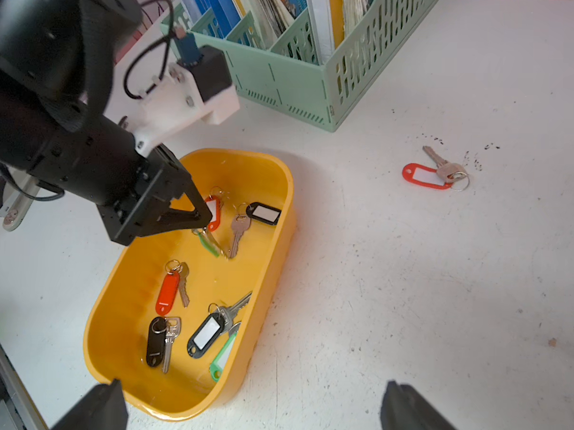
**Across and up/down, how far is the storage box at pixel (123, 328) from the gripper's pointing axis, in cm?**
14.9 centimeters to the left / 16.5 centimeters down

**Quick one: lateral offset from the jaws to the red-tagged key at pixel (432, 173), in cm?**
18.0 centimeters to the right

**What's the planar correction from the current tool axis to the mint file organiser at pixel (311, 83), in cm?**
5.7 centimeters to the right / 5.6 centimeters up

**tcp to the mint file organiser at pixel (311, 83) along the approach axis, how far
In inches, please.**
12.9 inches

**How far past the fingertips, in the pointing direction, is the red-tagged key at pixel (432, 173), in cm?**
26.1 centimeters

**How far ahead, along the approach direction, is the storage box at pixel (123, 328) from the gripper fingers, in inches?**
7.9 inches

